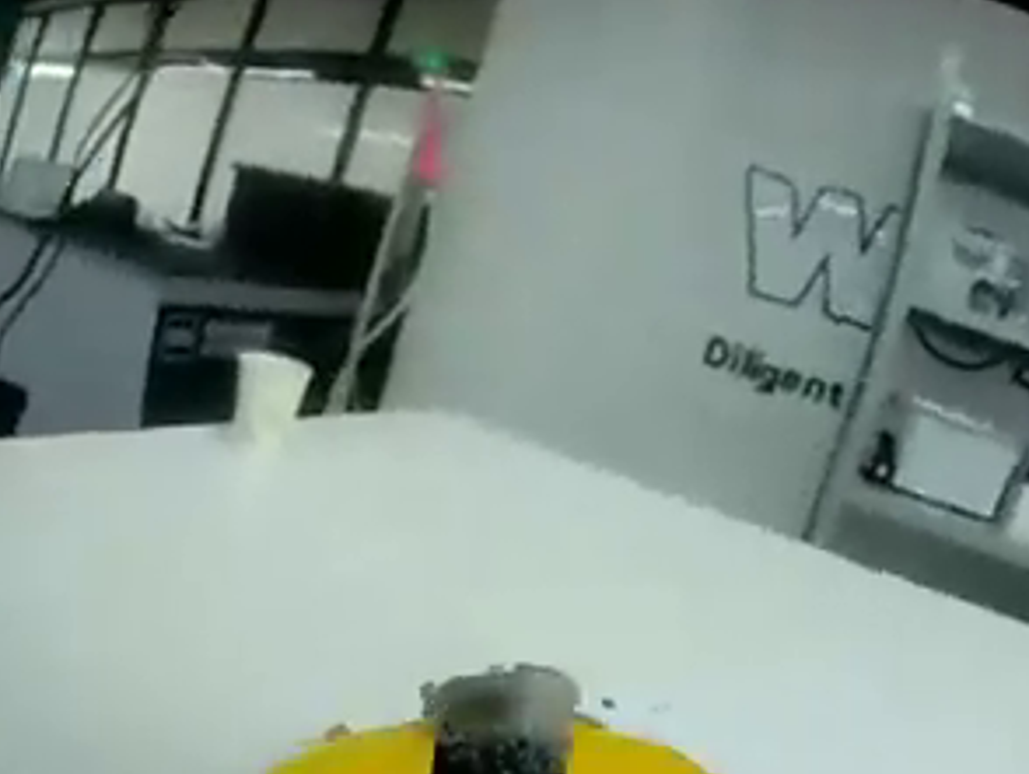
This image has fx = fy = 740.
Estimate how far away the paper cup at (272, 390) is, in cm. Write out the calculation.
True size: about 8.7 cm
Edge pixels: (267, 444), (276, 353)
Size in the image = sqrt((276 - 267)^2 + (444 - 353)^2) = 91 px
Depth = focal length * true size / size in the image = 740 * 8.7 / 91 = 70.7 cm
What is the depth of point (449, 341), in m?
2.776
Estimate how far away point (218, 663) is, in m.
0.347
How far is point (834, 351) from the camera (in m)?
2.354
